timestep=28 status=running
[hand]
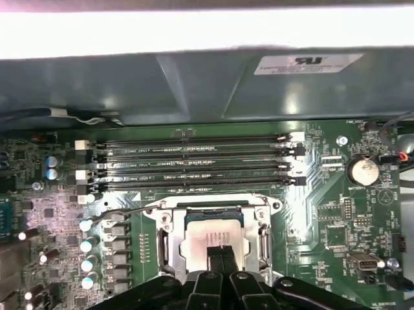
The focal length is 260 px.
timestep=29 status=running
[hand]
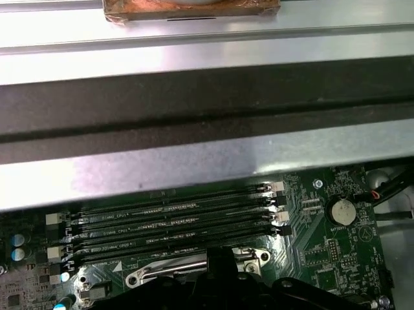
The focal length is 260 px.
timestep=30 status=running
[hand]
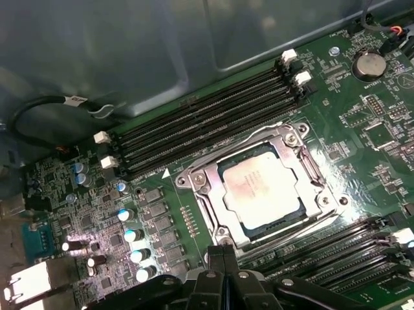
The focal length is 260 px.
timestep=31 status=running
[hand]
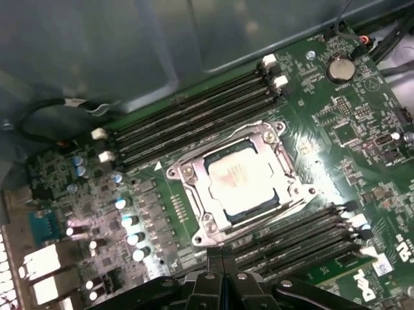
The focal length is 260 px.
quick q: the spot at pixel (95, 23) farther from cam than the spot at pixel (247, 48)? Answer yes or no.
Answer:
No
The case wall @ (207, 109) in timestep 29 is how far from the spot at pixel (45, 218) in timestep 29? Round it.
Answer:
It's about 0.18 m.
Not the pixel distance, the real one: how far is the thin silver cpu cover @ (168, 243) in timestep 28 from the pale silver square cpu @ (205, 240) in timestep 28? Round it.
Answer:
roughly 0.03 m
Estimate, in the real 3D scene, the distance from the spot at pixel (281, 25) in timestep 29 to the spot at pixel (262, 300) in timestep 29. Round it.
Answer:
I get 0.24 m.
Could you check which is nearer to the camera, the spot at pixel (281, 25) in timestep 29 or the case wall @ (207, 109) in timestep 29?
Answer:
The case wall @ (207, 109) in timestep 29 is closer.
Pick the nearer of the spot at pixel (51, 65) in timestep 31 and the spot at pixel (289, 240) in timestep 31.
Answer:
The spot at pixel (51, 65) in timestep 31.
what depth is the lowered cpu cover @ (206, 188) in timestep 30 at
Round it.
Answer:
Estimated at 0.18 m.
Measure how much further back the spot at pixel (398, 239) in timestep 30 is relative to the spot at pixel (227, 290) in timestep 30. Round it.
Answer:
Around 0.03 m deeper.
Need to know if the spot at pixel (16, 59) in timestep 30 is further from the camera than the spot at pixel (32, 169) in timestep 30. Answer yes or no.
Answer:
No
